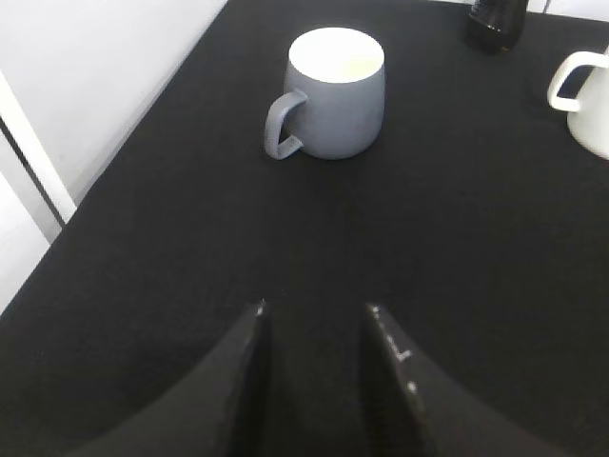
Which direction, right or left, in the image should the cup be carried to place it onto the bottle at (496, 21)?
Answer:
right
Suppose the cup and the bottle at (496, 21) swapped spots. In the image, which side of the bottle at (496, 21) would the cup then be on: left or right?
Answer:
right
If the photo were rotated 90 degrees clockwise, which would be further left: the cup or the bottle at (496, 21)?
Answer:
the cup
